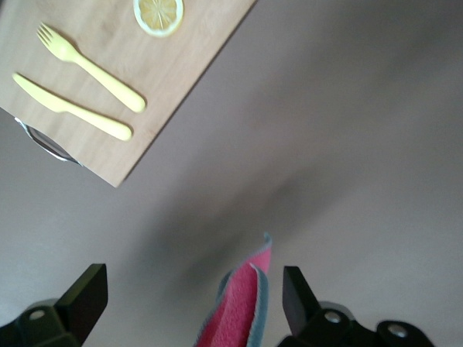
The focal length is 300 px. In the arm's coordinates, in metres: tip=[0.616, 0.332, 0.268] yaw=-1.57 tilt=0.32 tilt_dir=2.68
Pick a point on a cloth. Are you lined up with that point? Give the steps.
Cloth: at (240, 304)
Spot straight below the gripper: (235, 128)
Offset right in the image ≈ 0.023 m
Offset up in the image ≈ -0.055 m
Image right, in the arm's axes = (cos(yaw), sin(yaw)) = (cos(-1.57), sin(-1.57)) = (0.001, -1.000)
Image up, in the arm's axes = (-sin(yaw), cos(yaw)) = (1.000, 0.001)
Move = offset right · image right + offset up · image up = 0.023 · (0.001, -1.000) + (-0.055) · (1.000, 0.001) = (-0.055, -0.023) m
New position = tip + move = (0.616, 0.332) + (-0.055, -0.023) = (0.561, 0.309) m
Length of the move = √((-0.055)² + (-0.023)²) = 0.060 m
Lined up (within 0.02 m)? 0.060 ≥ 0.02, so no
